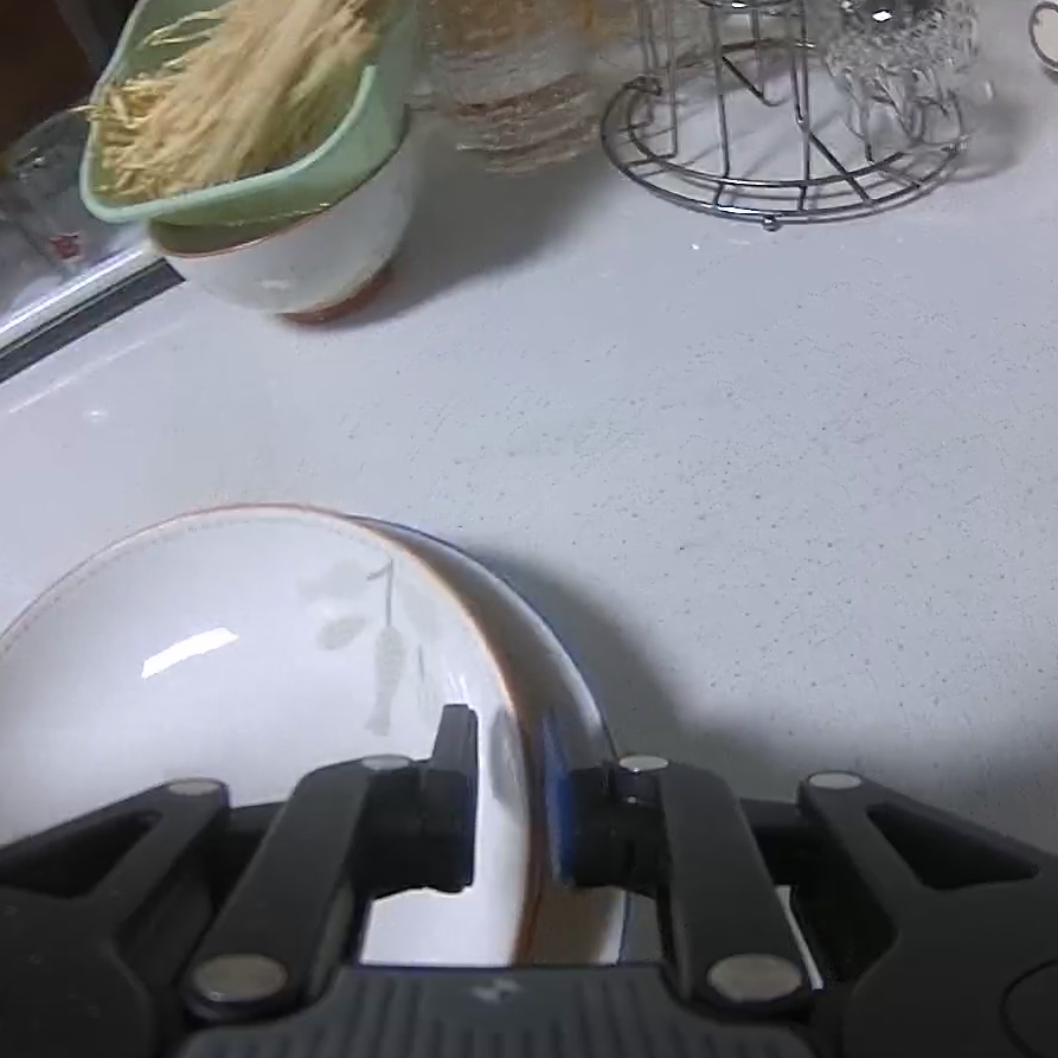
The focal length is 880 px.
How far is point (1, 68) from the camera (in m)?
0.374
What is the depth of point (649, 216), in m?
0.346
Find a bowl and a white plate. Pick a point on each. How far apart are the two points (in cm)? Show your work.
Bowl: at (311, 265), depth ~ 31.1 cm
White plate: at (251, 645), depth ~ 21.8 cm
Offset across the image ~ 12.5 cm
Depth offset = 31.1 - 21.8 = 9.3 cm
Distance = sqrt(offset across the image**2 + depth offset**2) = sqrt(12.5**2 + 9.3**2) = 15.6 cm
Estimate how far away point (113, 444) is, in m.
0.356
